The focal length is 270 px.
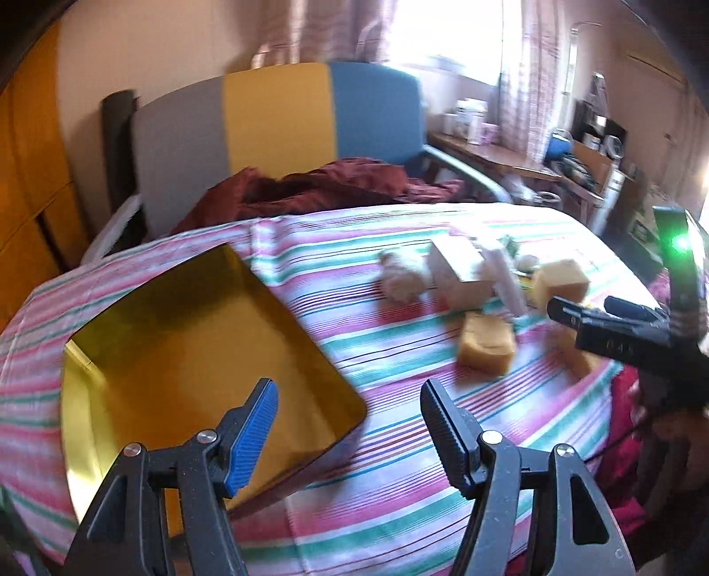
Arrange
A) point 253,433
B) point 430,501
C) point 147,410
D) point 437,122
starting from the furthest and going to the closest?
point 437,122 → point 147,410 → point 430,501 → point 253,433

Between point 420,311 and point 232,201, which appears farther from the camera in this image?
point 232,201

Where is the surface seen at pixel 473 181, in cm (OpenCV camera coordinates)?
(41.0, -42.3, 76.1)

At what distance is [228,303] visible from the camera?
1.045ft

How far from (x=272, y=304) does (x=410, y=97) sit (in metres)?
1.045

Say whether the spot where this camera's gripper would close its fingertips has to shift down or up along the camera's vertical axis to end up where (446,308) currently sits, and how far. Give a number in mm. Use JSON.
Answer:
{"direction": "up", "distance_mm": 37}

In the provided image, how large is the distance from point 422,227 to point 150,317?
45.9 cm

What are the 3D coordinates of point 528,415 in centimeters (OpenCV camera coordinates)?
(18.3, 10.7, 21.7)

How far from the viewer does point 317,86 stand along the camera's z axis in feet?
2.356

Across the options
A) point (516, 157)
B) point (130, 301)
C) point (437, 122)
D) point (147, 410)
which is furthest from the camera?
point (437, 122)

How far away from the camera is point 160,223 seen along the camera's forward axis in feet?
2.696

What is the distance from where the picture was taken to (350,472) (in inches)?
7.52

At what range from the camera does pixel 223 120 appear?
696mm

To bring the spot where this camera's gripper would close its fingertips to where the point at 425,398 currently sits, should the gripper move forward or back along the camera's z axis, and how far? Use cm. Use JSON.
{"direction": "back", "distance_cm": 2.2}

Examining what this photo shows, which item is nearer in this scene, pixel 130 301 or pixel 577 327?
pixel 577 327

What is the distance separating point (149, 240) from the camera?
33.08 inches

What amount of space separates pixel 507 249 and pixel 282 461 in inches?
14.72

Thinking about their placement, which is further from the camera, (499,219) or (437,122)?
(437,122)

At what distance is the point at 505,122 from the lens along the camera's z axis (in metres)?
1.111

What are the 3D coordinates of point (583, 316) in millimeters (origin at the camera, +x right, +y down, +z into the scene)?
(161, 5, 135)

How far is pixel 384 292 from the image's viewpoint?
317 millimetres

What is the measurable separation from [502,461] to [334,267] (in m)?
0.331

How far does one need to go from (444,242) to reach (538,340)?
182 millimetres

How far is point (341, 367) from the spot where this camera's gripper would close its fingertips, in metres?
0.131

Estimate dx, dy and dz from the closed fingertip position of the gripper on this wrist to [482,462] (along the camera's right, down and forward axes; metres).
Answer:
(0.042, 0.013, -0.062)

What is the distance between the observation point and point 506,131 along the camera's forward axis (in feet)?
3.752

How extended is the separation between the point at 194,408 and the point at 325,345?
15.0 cm
